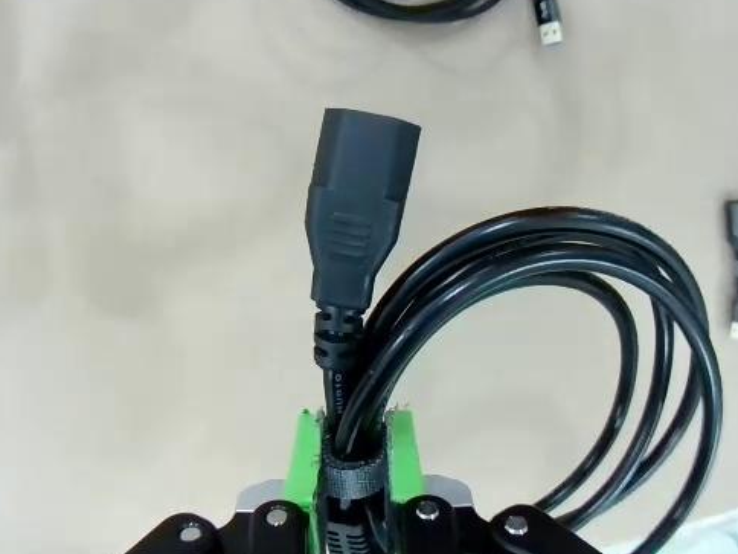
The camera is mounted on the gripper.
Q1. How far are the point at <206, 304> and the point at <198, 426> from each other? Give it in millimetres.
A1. 84

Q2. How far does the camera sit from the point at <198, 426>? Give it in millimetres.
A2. 337

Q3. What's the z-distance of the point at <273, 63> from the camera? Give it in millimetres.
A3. 286

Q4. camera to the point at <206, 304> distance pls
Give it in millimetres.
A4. 317

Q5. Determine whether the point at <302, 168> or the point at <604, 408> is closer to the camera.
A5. point at <302, 168>

